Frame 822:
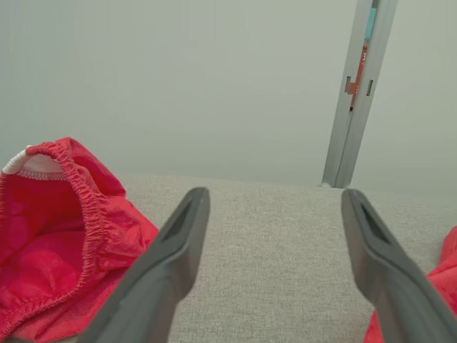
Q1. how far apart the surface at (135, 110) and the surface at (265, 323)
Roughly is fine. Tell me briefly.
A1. 64 cm

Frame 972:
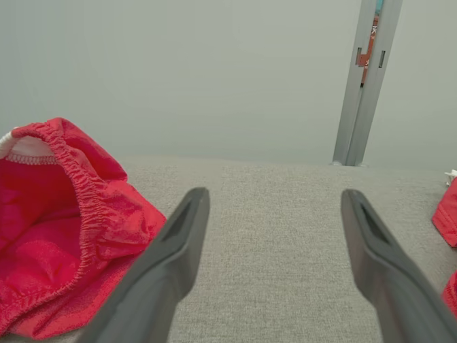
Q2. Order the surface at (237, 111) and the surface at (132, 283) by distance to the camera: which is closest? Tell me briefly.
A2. Looks like the surface at (132, 283).

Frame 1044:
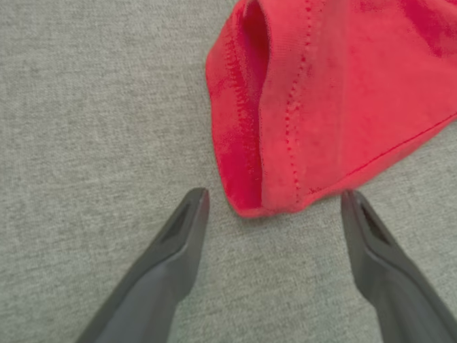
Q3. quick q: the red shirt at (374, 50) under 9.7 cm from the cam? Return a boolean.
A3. false

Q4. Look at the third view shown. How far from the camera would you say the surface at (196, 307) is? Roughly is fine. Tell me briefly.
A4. 11 cm.

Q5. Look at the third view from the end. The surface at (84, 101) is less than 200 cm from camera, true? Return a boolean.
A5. true

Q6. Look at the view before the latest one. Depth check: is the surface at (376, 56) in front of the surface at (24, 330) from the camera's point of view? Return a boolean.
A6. false

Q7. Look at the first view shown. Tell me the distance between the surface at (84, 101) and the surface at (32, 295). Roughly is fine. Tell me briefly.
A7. Around 62 cm.

